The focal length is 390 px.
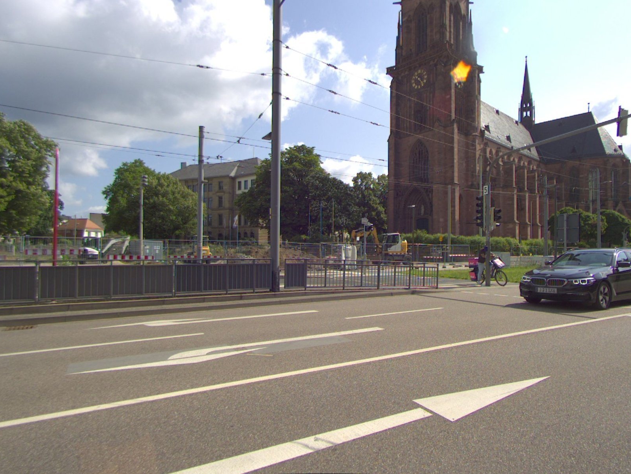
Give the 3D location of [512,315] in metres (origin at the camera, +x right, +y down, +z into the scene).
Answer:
(4.08, 1.56, 7.92)

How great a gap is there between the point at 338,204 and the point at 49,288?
5210cm

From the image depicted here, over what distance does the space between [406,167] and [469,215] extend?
1341 centimetres

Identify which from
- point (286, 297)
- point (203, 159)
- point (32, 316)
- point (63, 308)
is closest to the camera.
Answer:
point (32, 316)

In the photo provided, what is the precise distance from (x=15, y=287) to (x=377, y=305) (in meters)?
8.21

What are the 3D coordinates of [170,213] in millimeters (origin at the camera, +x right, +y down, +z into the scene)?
(-27029, -4175, 73256)

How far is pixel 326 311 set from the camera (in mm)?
9054

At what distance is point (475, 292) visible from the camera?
12324 mm

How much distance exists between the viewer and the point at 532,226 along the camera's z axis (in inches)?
2774

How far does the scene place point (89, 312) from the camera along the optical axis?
342 inches

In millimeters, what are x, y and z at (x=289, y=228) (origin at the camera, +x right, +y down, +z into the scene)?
(-4065, -1253, 62213)

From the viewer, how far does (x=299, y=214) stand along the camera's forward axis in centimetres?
6262

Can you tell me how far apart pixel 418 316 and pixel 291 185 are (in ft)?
190

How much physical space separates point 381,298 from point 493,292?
4016 millimetres

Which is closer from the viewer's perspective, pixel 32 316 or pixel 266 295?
pixel 32 316

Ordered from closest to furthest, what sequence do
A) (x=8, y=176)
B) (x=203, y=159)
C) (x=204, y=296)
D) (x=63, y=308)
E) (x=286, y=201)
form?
(x=63, y=308)
(x=204, y=296)
(x=203, y=159)
(x=8, y=176)
(x=286, y=201)

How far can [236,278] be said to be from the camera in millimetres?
10972

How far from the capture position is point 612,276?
9.58 metres

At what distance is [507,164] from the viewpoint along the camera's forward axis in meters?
64.7

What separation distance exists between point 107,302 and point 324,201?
51784mm

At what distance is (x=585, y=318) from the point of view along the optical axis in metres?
7.55

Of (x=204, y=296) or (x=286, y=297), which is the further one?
(x=286, y=297)
